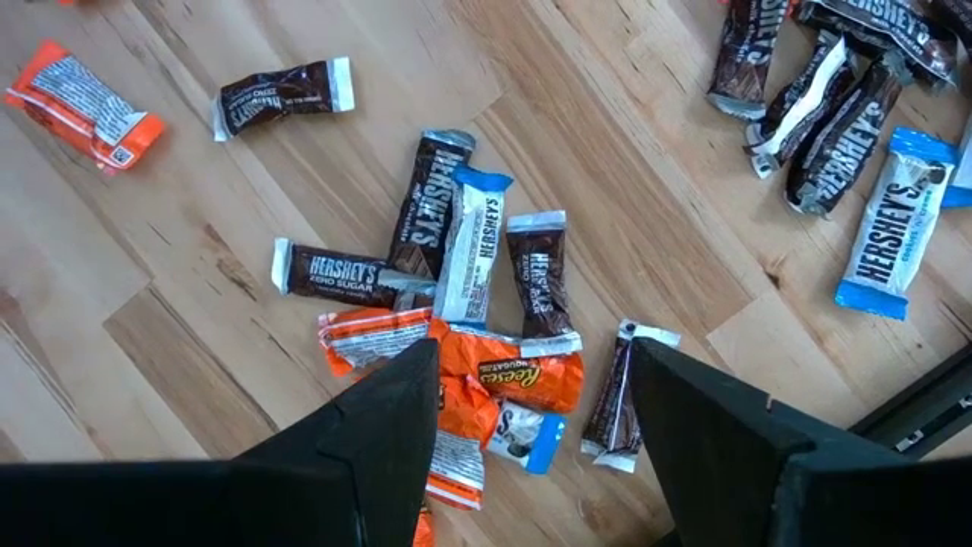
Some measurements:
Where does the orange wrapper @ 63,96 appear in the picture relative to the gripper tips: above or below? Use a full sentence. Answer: In the picture, the orange wrapper @ 63,96 is above the gripper tips.
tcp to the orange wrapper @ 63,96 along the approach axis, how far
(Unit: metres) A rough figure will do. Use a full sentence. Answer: Looking down the gripper's axis, the fingertips are behind the orange wrapper @ 63,96 by 0.18 m.
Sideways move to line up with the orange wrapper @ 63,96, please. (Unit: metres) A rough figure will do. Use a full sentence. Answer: The sideways correction needed to align the end effector with the orange wrapper @ 63,96 is 0.24 m to the left.
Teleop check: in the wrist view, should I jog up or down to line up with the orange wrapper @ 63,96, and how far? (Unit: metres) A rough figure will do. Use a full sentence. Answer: In the wrist view, the vertical jog that puts the tool tip in line with the orange wrapper @ 63,96 is 0.05 m up.
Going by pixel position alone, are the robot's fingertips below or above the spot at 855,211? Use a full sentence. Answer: In the picture, the robot's fingertips are below the spot at 855,211.
